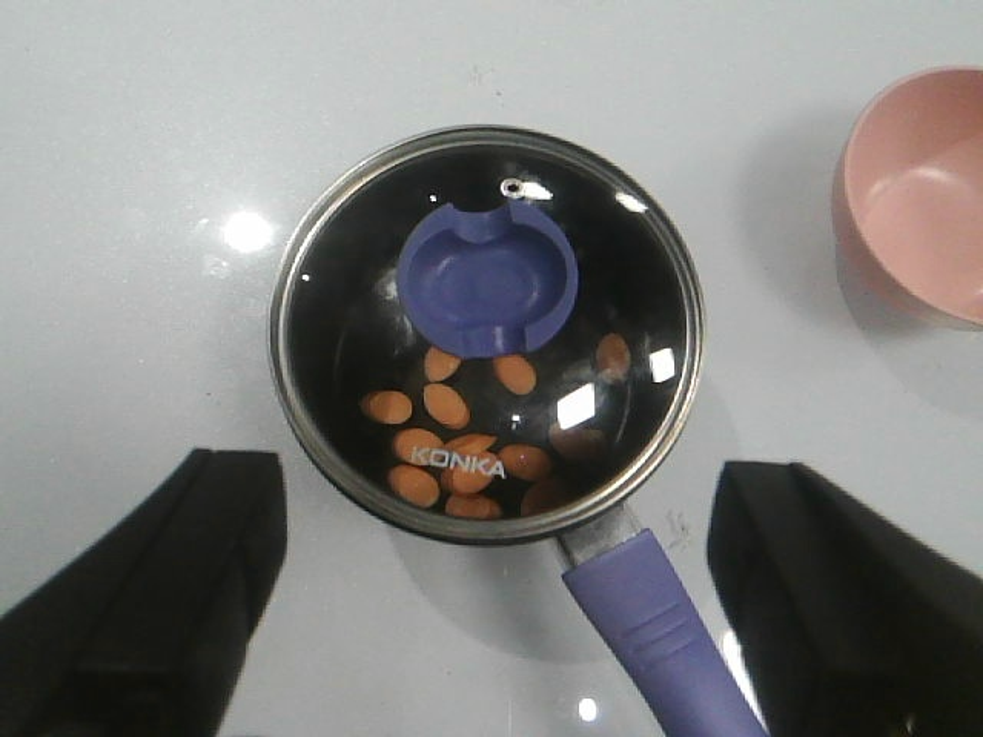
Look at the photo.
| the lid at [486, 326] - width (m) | 0.168 |
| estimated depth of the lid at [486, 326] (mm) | 251 |
